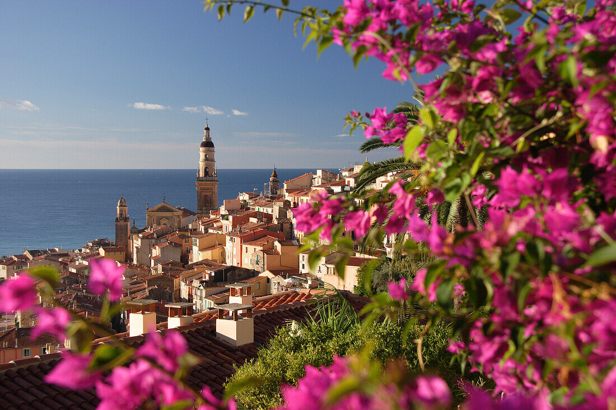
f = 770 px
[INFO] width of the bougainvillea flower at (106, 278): 3.7 centimeters.
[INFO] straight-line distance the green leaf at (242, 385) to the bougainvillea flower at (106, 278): 16.2 centimeters.
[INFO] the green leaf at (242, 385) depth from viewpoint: 71.4 centimeters.
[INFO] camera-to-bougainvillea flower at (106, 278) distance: 72.1 centimeters.
